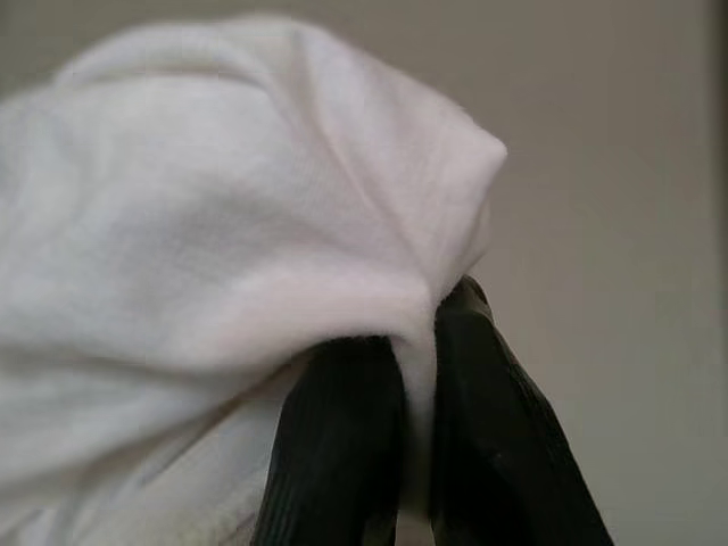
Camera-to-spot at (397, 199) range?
I'd say 70 millimetres.
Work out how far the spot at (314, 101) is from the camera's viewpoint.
The depth is 71 millimetres.
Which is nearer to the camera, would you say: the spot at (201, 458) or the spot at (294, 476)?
The spot at (294, 476) is closest.
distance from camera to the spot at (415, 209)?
70 millimetres or so.
